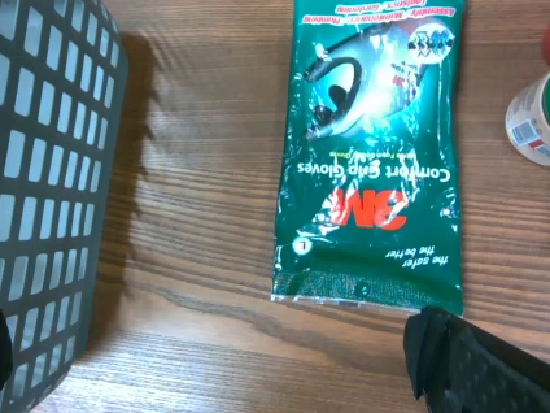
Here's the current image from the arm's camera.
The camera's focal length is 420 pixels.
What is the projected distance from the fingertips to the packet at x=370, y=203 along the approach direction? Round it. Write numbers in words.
nine inches
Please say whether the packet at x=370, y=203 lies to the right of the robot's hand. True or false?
true
